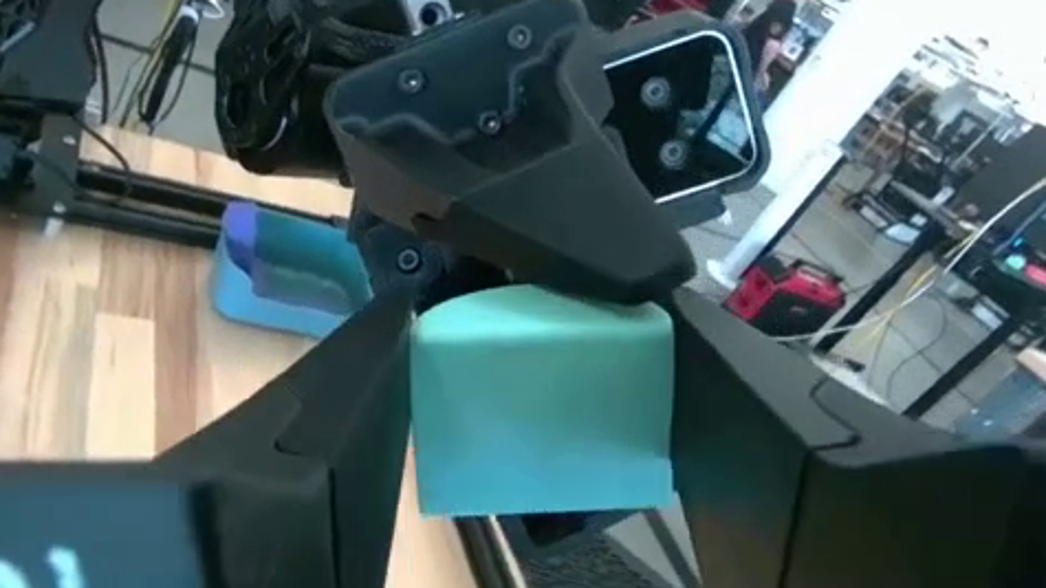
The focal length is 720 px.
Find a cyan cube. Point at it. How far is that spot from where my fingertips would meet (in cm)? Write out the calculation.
Where the fingertips would meet: at (522, 326), depth ≈ 10.9 cm
Cyan cube: at (542, 364), depth ≈ 9.8 cm
Forward = object depth - fingertip depth = 9.8 - 10.9 = -1.1 cm
Right of the fingertips ≈ 0.2 cm
Down from the fingertips ≈ 0.3 cm
Distance = sqrt(forward^2 + right^2 + down^2) = sqrt((-1.1)^2 + 0.2^2 + 0.3^2) = 1.2 cm
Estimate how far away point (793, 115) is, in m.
4.789
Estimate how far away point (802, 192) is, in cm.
458.7
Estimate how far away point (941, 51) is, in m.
4.337
